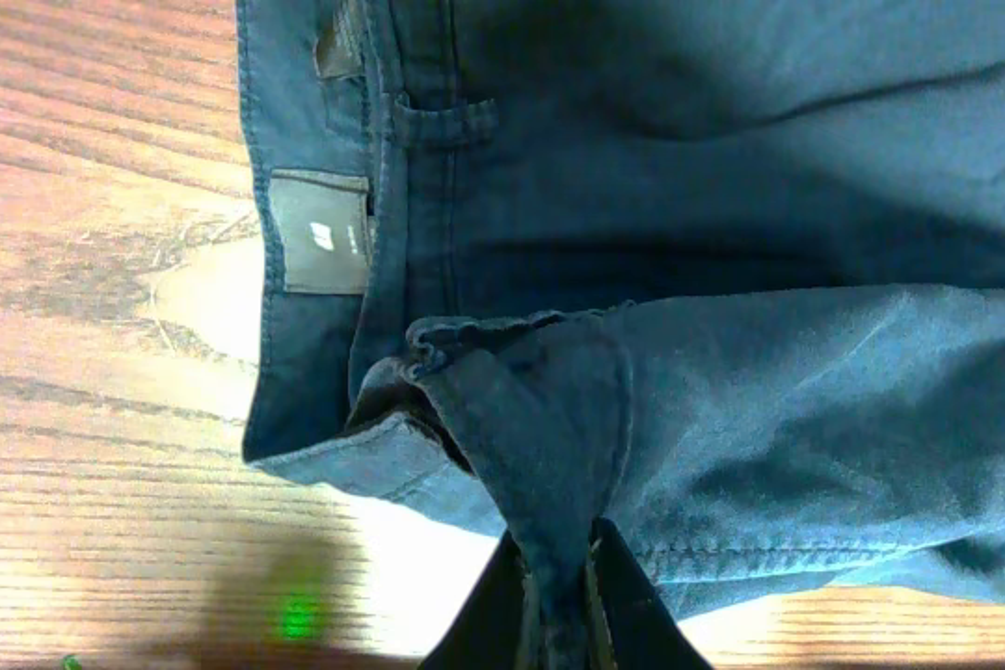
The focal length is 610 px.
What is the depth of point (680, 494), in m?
0.202
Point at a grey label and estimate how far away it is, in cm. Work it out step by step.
Pixel: (317, 198)
Edges: (320, 174), (320, 293)
Size in pixels = 293 - 174 = 119 px
Actual size ≈ 3.9 cm
Depth = focal length · actual size / size in pixels = 610 · 3.9 / 119 = 20.0 cm
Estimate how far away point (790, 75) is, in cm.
20.7
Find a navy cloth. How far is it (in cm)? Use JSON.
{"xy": [801, 350], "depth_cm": 19.1}
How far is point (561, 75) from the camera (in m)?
0.197
